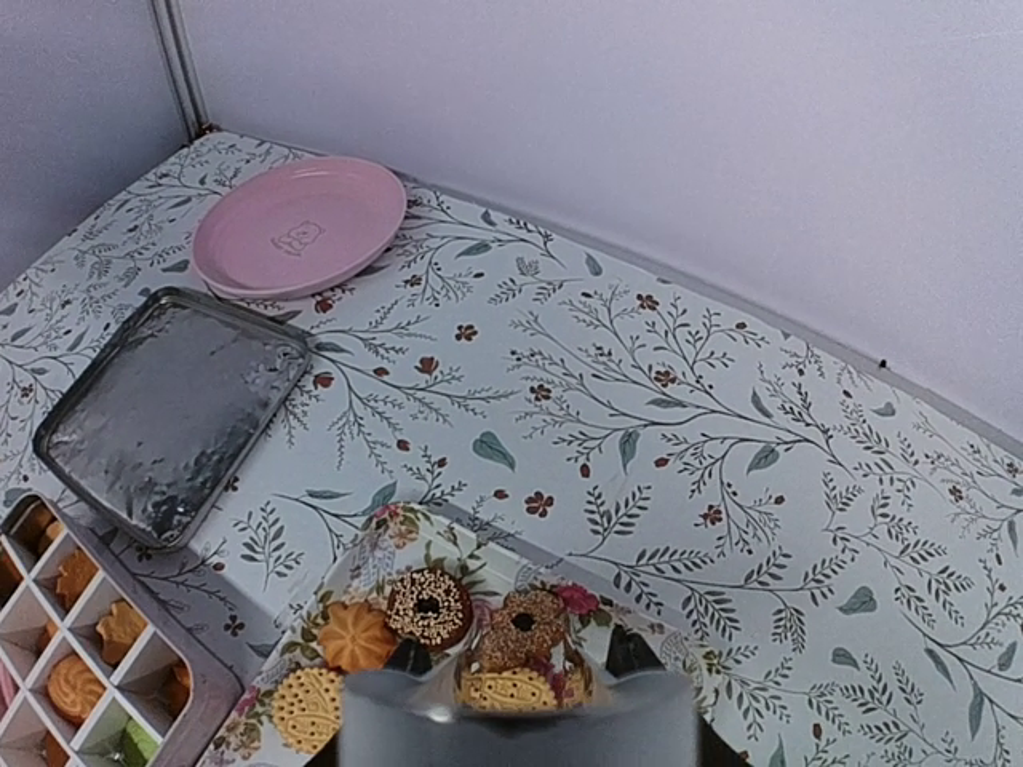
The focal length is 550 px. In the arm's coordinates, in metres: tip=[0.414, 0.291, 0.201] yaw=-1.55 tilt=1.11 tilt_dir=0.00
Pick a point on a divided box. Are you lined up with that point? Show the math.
Divided box: at (162, 699)
Going straight down, the gripper lands at: (505, 712)
Offset right in the image: about -0.182 m
Offset up in the image: about -0.015 m, after correcting for the viewing angle (in raw pixels, the point is above the landing spot)
Image right, in the arm's axes = (cos(yaw), sin(yaw)) = (cos(-1.55), sin(-1.55)) = (0.021, -1.000)
Image up, in the arm's axes = (-sin(yaw), cos(yaw)) = (1.000, 0.021)
Move = offset right * image right + offset up * image up = -0.182 * (0.021, -1.000) + (-0.015) * (1.000, 0.021) = (-0.019, 0.182) m
Goal = tip + move = (0.414, 0.291) + (-0.019, 0.182) = (0.395, 0.473) m
Length of the move = sqrt((-0.019)^2 + 0.182^2) = 0.183 m
Lined up (within 0.02 m)? 0.183 >= 0.02, so no
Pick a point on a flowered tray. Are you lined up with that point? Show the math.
Flowered tray: at (403, 539)
Going straight down, the gripper lands at: (505, 712)
Offset right in the image: about -0.056 m
Offset up in the image: about 0.096 m
Image right, in the arm's axes = (cos(yaw), sin(yaw)) = (cos(-1.55), sin(-1.55)) = (0.021, -1.000)
Image up, in the arm's axes = (-sin(yaw), cos(yaw)) = (1.000, 0.021)
Move = offset right * image right + offset up * image up = -0.056 * (0.021, -1.000) + 0.096 * (1.000, 0.021) = (0.095, 0.058) m
Goal = tip + move = (0.414, 0.291) + (0.095, 0.058) = (0.509, 0.349) m
Length of the move = sqrt(0.095^2 + 0.058^2) = 0.111 m
Lined up (within 0.02 m)? 0.111 >= 0.02, so no
